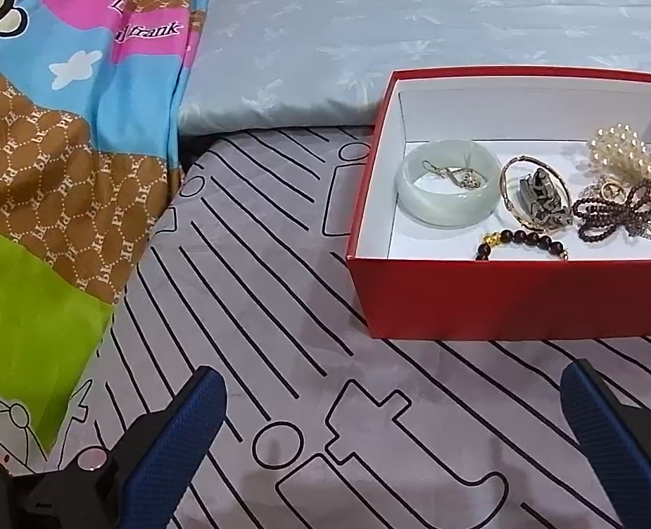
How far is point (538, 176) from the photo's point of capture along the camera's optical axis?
0.827 ft

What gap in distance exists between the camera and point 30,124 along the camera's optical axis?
32.7 centimetres

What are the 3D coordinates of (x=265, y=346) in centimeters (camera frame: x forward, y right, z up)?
(23.8, -3.4, -4.6)

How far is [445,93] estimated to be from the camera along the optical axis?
292mm

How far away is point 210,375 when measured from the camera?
10.6 cm

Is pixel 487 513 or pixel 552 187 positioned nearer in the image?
pixel 487 513

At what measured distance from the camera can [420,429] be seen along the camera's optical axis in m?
0.19

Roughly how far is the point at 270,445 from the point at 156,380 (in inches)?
3.32

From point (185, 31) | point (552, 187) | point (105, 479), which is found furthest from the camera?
point (185, 31)

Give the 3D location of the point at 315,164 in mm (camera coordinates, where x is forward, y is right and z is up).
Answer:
(333, -9, 78)

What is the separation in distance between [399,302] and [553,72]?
0.684 feet

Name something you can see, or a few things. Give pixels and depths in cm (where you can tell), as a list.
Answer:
- pale jade bangle (446,192)
- dark bead bracelet (524,246)
- red box (573,290): 16.3 cm
- dark ornament (536,195): 25.0 cm
- light blue quilt (529,17): 37.9 cm
- pearl string (643,163)

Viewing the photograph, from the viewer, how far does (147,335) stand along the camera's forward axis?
262 mm

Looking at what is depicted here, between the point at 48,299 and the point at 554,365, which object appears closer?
the point at 554,365

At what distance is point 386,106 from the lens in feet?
0.87

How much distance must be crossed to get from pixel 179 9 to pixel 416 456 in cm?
57.7

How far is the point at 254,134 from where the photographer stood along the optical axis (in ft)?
1.27

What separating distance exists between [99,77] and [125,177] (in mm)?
121
